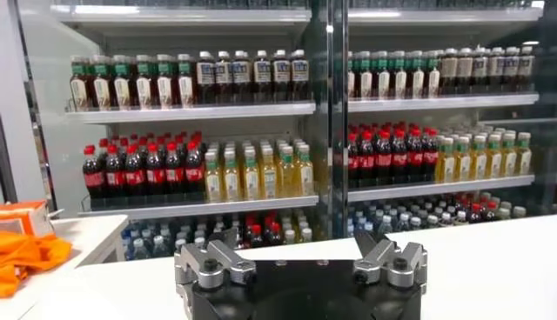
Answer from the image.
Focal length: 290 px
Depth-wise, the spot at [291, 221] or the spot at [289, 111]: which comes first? the spot at [289, 111]
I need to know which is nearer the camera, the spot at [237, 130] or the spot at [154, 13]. the spot at [154, 13]
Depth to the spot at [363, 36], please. approximately 134 cm
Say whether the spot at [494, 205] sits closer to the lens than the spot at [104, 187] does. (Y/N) N
